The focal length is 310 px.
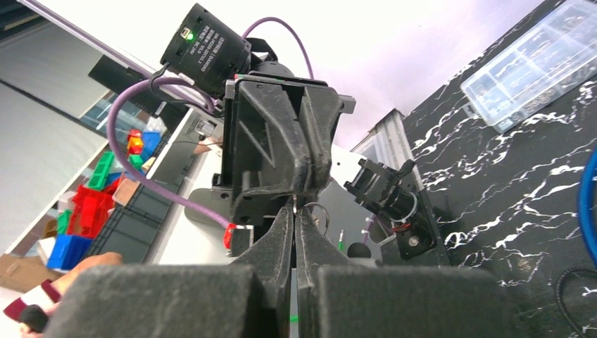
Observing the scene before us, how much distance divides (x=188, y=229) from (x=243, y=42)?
2.524m

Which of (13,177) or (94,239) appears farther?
(13,177)

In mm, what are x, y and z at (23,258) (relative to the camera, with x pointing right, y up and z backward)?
(-1612, -503, -1768)

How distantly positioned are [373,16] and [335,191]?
1.456ft

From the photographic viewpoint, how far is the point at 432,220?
0.535 m

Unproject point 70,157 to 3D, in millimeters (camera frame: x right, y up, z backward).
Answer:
(-1897, 123, -2509)

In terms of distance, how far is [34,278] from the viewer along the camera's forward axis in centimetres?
172.9

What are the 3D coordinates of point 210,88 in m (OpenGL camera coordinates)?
(-0.070, 0.067, -0.242)

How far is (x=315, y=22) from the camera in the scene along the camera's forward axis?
672 millimetres

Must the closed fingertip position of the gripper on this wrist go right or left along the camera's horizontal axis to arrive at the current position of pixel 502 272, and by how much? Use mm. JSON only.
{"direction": "right", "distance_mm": 273}

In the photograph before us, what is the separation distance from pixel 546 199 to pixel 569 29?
27.1 cm

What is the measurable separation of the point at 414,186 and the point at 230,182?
0.476 meters

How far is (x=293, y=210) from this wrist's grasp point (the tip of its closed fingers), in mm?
14

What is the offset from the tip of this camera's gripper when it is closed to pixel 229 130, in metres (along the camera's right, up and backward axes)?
(-0.042, 0.045, -0.043)

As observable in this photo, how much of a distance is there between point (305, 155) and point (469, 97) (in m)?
0.562

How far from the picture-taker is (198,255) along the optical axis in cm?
247.0

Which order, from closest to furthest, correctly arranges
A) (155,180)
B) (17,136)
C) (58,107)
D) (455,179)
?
(455,179) → (155,180) → (17,136) → (58,107)

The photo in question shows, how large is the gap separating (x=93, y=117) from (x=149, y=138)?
0.523 metres

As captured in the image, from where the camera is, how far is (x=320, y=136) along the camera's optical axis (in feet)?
0.401

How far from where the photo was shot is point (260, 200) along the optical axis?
193mm

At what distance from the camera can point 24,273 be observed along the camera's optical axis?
1718mm

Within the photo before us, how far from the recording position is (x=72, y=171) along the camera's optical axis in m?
2.460

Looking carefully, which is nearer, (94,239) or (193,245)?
(94,239)

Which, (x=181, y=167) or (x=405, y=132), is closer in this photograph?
(x=405, y=132)

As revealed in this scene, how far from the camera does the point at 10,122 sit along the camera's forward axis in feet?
7.856

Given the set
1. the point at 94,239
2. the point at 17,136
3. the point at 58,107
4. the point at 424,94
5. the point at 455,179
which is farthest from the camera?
the point at 58,107

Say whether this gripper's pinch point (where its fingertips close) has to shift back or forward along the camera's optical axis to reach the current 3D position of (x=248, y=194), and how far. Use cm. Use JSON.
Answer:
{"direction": "forward", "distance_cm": 2.6}
